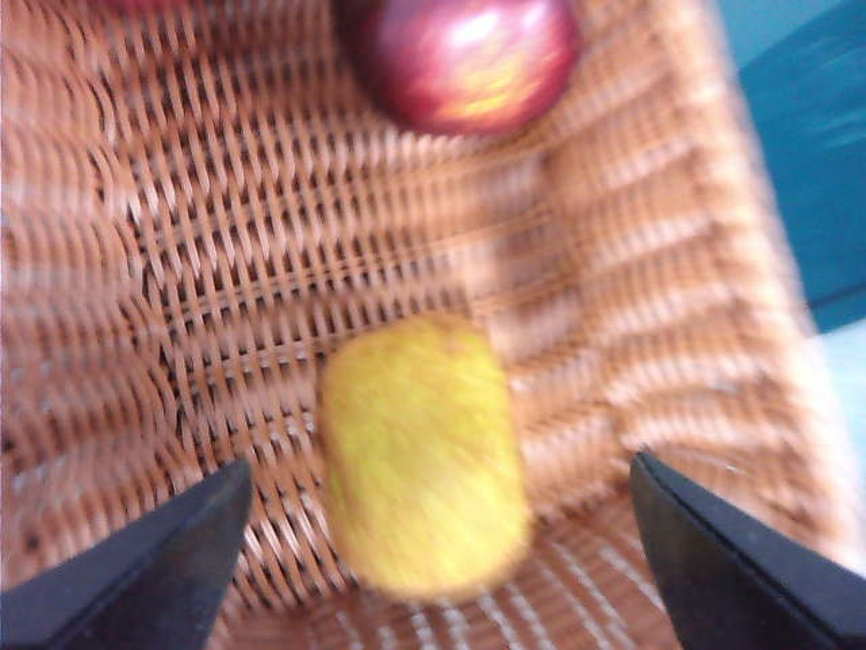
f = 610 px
Query: will need to grip the yellowish fruit at pixel 422,454, how wide is it
[A] 4.8 cm
[B] 0.8 cm
[C] 1.4 cm
[D] 2.6 cm
Result: A
Query: Tell me the distance from the camera to the yellowish fruit at pixel 422,454.
[A] 14.1 cm
[B] 9.2 cm
[C] 21.5 cm
[D] 6.0 cm
Result: A
